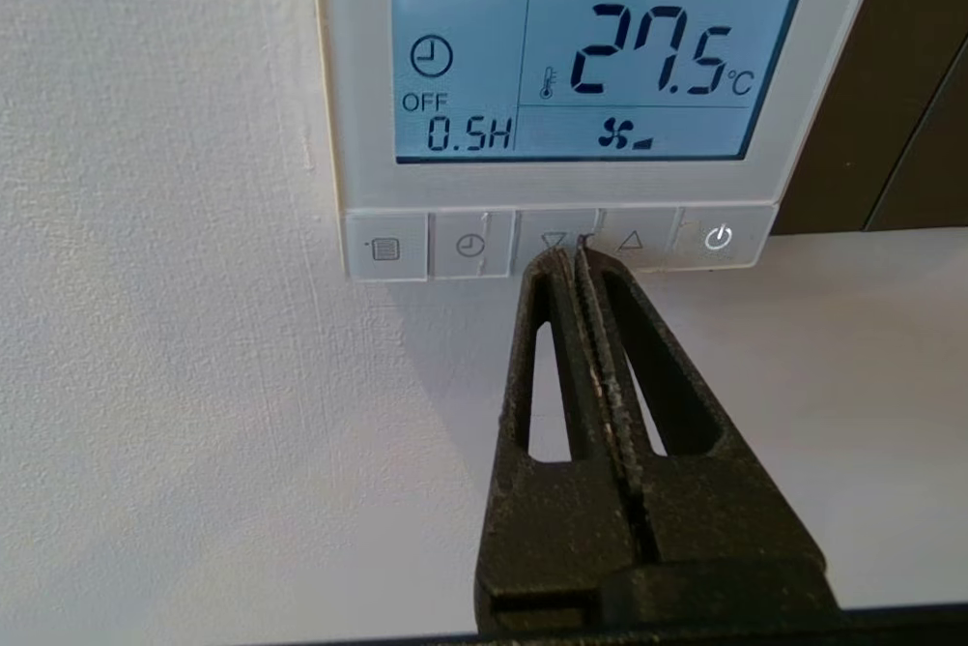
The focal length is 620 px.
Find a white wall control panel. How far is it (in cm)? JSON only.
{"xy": [356, 95], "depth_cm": 10.1}
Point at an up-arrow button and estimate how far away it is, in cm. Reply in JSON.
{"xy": [632, 241], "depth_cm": 12.3}
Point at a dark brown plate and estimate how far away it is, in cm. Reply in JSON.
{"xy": [936, 95], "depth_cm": 12.4}
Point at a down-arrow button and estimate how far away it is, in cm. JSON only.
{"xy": [553, 241], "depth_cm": 12.0}
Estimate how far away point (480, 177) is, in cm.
11.3
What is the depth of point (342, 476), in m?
0.18
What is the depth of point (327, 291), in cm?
14.3
